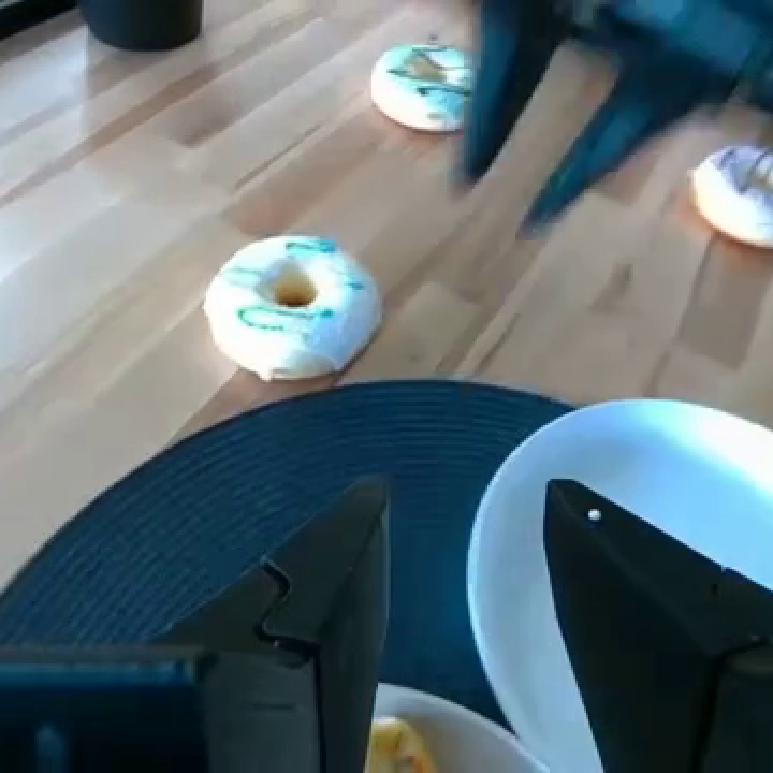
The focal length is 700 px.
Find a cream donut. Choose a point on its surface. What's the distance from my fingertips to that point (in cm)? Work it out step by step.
Where the fingertips would meet: pixel (482, 515), depth ≈ 11.0 cm
Cream donut: pixel (290, 303), depth ≈ 36.2 cm
Forward = object depth - fingertip depth = 36.2 - 11.0 = 25.2 cm
Right of the fingertips ≈ -7.6 cm
Down from the fingertips ≈ -6.6 cm
Distance = √(forward² + right² + down²) = √(25.2² + (-7.6)² + (-6.6)²) = 27.1 cm
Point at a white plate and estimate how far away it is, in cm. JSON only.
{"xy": [696, 469], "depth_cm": 33.6}
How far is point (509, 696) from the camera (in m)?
0.245
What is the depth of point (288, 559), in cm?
7.5
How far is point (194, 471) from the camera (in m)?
0.304
